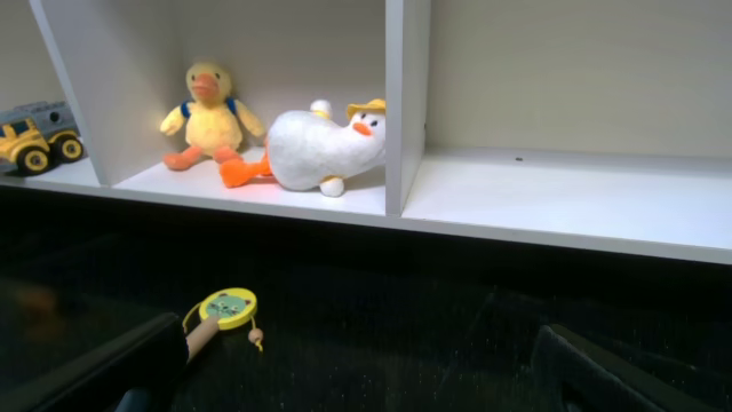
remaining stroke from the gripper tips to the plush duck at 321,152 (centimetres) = 24.9
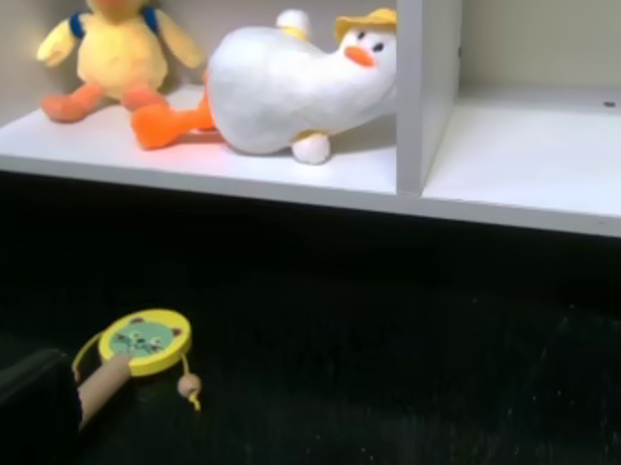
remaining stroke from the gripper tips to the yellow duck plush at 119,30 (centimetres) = 36.7
